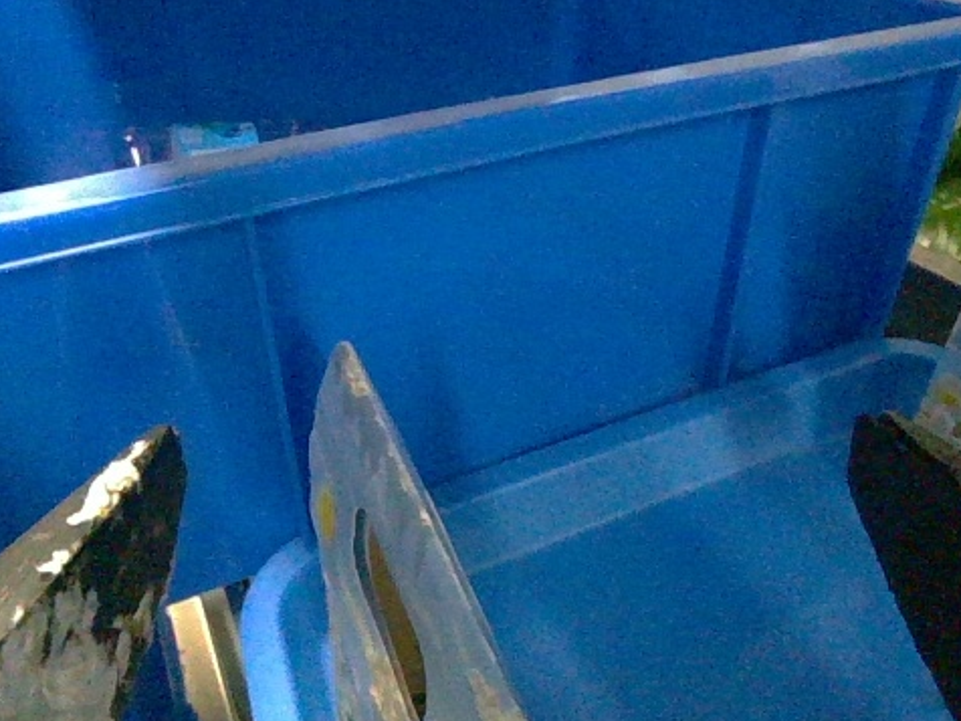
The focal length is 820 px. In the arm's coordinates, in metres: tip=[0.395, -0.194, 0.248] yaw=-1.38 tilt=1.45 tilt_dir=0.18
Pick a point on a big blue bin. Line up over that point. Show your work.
Big blue bin: at (600, 178)
Spot straight below the gripper: (512, 635)
Gap right in the picture: about 0.043 m
Gap up in the picture: about 0.174 m
Picture right, in the arm's axes = (cos(yaw), sin(yaw)) = (cos(-1.38), sin(-1.38)) = (0.190, -0.982)
Picture up, in the arm's axes = (-sin(yaw), cos(yaw)) = (0.982, 0.190)
Move = gap right * picture right + gap up * picture up = 0.043 * (0.190, -0.982) + 0.174 * (0.982, 0.190) = (0.179, -0.009) m
New position = tip + move = (0.395, -0.194) + (0.179, -0.009) = (0.574, -0.203) m
Length of the move = sqrt(0.179^2 + (-0.009)^2) = 0.179 m
Lined up before the move (within 0.02 m)? 0.179 >= 0.02, so no
